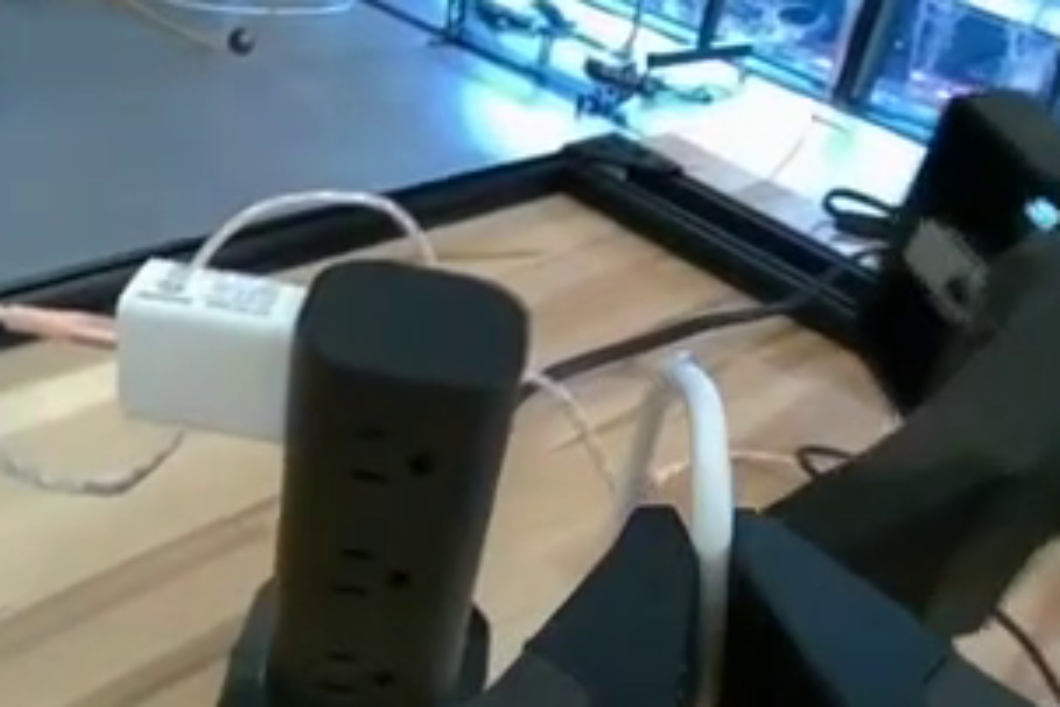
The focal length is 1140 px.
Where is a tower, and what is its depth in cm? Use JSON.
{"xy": [393, 491], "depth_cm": 29.7}
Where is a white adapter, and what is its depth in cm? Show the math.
Pixel: (218, 337)
Edge pixels: (190, 430), (216, 271)
Size in the image = √((216 - 190)² + (430 - 271)²) = 161 px
Physical size ≈ 4.4 cm
Depth = focal length × physical size / size in the image = 1140 × 4.4 / 161 = 31.2 cm
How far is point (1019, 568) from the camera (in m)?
0.164
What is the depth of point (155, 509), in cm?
45.2
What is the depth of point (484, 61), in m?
3.632
